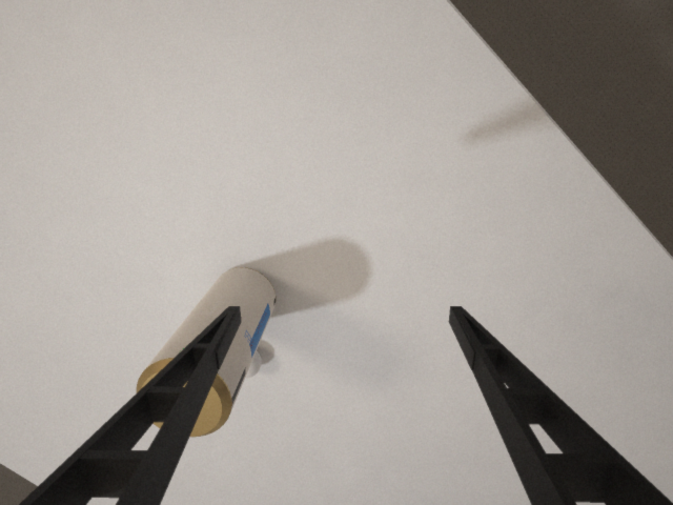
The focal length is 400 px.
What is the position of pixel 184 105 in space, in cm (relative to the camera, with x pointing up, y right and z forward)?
(10.6, -11.0, 29.3)

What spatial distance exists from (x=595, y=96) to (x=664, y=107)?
0.143 metres

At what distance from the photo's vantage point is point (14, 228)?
334mm

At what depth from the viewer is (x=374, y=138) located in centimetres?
29.4

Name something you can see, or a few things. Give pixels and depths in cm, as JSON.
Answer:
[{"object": "can", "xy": [242, 350], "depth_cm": 24.7}]

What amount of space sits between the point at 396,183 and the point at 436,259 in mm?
70

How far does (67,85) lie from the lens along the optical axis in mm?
292

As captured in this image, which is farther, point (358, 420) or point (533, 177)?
point (358, 420)

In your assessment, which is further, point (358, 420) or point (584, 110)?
point (584, 110)

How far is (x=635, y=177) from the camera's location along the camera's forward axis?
0.883 m

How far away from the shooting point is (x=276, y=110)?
11.45 inches

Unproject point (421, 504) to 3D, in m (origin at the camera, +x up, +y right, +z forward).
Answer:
(-0.260, 0.087, 0.417)

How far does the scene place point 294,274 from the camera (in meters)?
0.334

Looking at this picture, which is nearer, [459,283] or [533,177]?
[533,177]

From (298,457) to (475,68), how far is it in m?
0.378

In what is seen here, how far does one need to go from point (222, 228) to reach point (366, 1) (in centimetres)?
19.2

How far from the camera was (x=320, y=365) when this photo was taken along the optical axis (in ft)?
1.195

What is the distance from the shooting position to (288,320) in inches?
13.78
